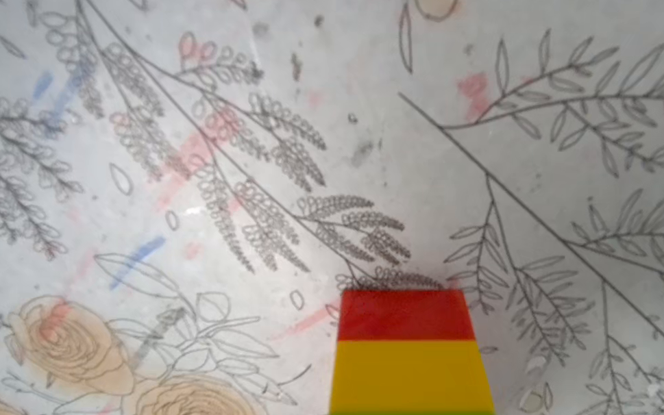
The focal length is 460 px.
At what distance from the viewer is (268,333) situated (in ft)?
0.411

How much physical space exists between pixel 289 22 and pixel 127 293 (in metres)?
0.075

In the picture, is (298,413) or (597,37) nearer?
(597,37)

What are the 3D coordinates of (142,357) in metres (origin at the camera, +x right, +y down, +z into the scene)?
(-0.051, 0.039, 0.132)

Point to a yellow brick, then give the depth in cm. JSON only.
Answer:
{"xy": [409, 375], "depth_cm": 9.0}

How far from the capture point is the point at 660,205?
0.101 m

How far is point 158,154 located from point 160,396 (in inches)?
2.71

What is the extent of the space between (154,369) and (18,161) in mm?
59

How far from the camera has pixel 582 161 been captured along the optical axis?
0.099 meters

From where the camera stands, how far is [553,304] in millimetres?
114

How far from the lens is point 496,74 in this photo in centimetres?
9.4

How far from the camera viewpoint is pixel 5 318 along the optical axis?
0.428 ft

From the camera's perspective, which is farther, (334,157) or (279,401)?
(279,401)

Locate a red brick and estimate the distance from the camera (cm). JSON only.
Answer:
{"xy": [401, 315], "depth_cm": 10.6}

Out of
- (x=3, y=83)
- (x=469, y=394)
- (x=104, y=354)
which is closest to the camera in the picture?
(x=469, y=394)

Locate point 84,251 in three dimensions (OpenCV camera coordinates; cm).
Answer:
(-5.8, 1.1, 12.0)

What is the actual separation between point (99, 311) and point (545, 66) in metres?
0.121

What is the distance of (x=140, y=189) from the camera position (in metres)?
0.112

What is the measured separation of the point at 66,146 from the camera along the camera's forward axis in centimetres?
11.0
